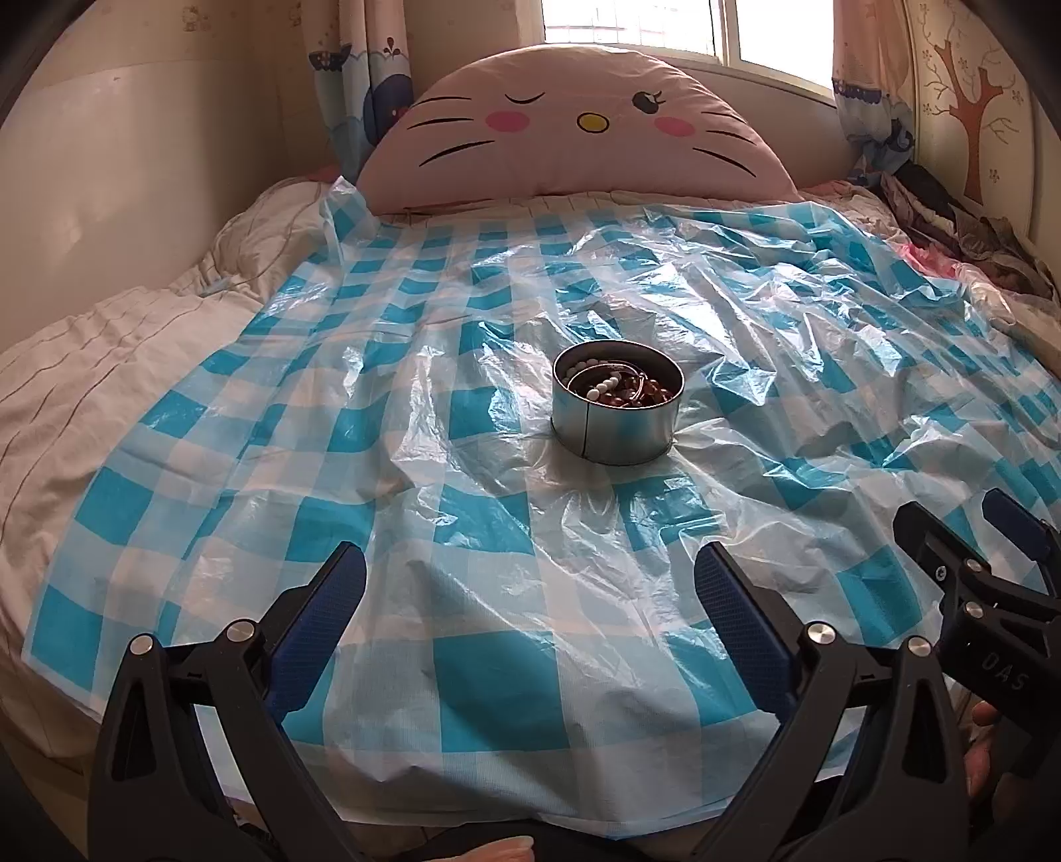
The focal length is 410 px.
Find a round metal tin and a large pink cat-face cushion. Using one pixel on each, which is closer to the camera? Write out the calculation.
Round metal tin: pixel (618, 412), depth ≈ 26.1 cm
Large pink cat-face cushion: pixel (577, 138), depth ≈ 75.4 cm
Comparison: 26.1 < 75.4
Answer: round metal tin
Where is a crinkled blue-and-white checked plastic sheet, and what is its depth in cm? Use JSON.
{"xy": [463, 530], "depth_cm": 22.4}
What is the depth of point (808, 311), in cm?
38.3
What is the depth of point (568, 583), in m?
0.201
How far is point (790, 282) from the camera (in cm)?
48.0
